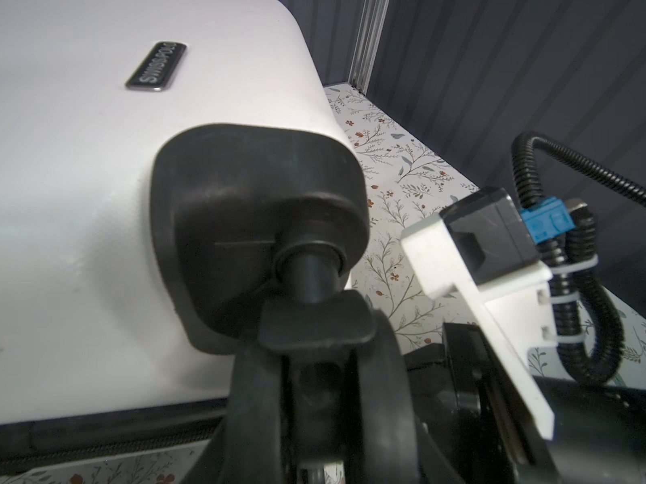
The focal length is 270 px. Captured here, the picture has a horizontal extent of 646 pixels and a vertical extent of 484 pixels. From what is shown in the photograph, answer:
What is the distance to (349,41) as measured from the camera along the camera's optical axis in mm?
633

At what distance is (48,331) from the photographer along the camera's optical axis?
8.0 cm

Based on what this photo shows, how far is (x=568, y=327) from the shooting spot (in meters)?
0.115

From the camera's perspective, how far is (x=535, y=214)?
112mm

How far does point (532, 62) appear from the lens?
419 millimetres

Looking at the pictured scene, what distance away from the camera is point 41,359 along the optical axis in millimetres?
83

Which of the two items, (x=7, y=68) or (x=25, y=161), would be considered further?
(x=7, y=68)

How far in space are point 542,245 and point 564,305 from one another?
26 millimetres

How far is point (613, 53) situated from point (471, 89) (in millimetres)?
184

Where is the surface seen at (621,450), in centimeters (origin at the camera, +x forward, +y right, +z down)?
(10.6, 11.5, 7.5)

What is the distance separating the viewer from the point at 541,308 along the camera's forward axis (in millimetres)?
116

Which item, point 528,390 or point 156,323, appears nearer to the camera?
point 156,323

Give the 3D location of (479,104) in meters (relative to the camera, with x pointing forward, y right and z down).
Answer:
(0.503, 0.285, -0.235)

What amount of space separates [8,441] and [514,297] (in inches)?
7.65

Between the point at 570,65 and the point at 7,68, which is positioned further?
the point at 570,65

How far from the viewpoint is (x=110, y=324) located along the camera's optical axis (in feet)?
0.272

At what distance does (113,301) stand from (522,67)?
1.903 ft
